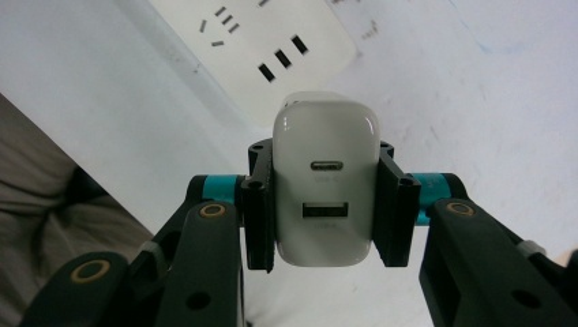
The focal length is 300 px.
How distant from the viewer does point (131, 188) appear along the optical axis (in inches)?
9.41

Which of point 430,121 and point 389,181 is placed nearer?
point 389,181

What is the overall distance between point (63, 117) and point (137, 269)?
0.709 feet

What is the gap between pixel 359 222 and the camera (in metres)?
0.098

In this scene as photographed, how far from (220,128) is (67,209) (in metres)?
0.342

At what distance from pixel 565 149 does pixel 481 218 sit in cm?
26.4

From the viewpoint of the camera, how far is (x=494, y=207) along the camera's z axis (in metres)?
0.262

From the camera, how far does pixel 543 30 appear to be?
0.226 meters

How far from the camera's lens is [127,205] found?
0.795 feet

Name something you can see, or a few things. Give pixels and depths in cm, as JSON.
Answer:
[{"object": "white USB charger", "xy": [325, 184], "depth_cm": 9.5}]

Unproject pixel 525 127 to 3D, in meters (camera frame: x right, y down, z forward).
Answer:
(0.198, -0.031, 0.244)

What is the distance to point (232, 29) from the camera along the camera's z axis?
0.186m

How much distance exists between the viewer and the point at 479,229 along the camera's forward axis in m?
0.067

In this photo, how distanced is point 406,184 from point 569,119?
0.851ft

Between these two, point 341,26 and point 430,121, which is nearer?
point 341,26

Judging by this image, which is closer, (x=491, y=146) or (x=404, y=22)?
(x=404, y=22)

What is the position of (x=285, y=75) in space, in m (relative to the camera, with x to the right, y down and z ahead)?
(-0.002, -0.058, 0.195)

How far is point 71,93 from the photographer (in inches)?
8.57
